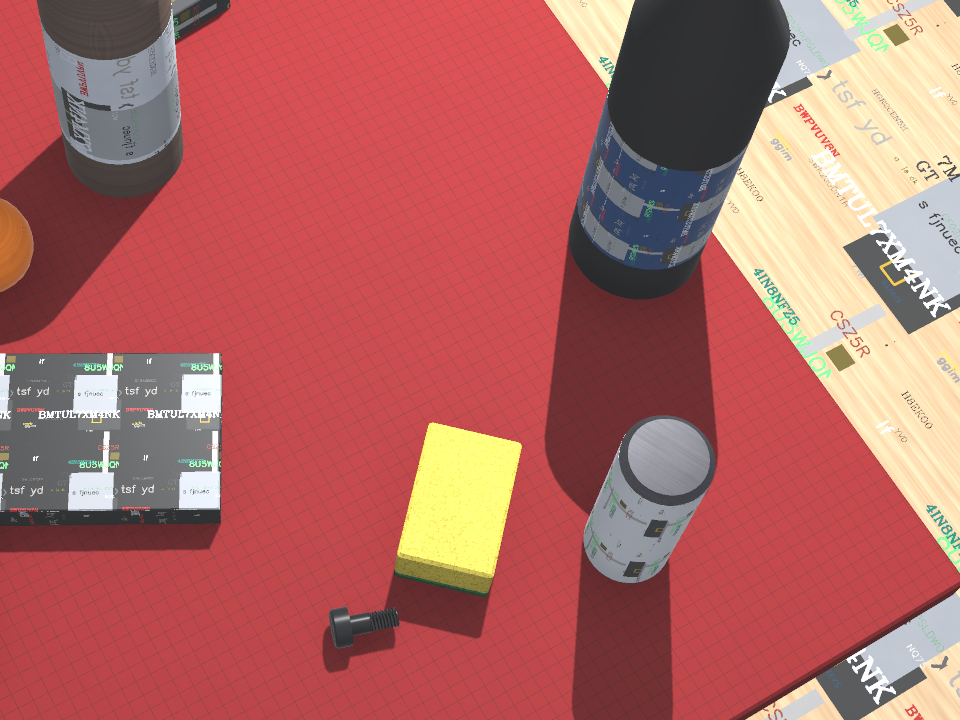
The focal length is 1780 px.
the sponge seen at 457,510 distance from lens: 41 inches
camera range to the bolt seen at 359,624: 40 inches
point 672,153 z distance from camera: 40 inches
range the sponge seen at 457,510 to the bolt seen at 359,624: 3 inches
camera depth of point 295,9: 49 inches
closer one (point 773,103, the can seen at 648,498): The can seen at 648,498
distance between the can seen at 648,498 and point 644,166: 8 inches
